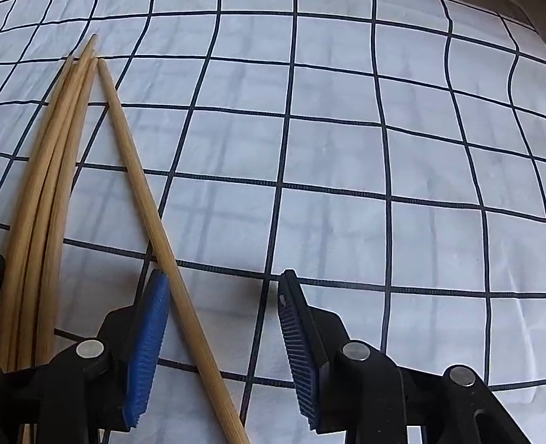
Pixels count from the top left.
in the picture how much farther away the spot at [226, 33] is than the single long wooden chopstick near [161, 233]
Answer in inches. Tell me briefly.
Around 2.1 inches deeper.
How much distance separates the camera from the spot at [339, 2] (inches)? Tell me briefly.
Roughly 7.1 inches from the viewpoint.
What distance separates the spot at [219, 125] from the camera (inches)? Tell me briefly.
It's about 6.4 inches away.
Of the spot at [505, 74] and the spot at [227, 303], which one is farther from the camera? Tell me briefly.
The farther one is the spot at [505, 74].
the depth at the spot at [108, 122] (inches)? Tell me briefly.
6.5 inches from the camera.
